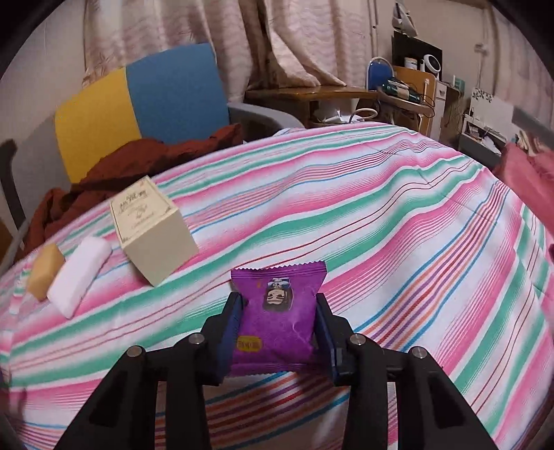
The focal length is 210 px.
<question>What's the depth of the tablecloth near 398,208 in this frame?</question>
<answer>about 0.174 m</answer>
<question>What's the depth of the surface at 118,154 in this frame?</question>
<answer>about 0.373 m</answer>
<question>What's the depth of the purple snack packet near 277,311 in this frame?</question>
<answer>about 0.098 m</answer>
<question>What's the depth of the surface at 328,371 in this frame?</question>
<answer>about 0.067 m</answer>
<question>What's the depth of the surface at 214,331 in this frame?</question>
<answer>about 0.080 m</answer>
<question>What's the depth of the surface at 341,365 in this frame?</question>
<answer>about 0.063 m</answer>
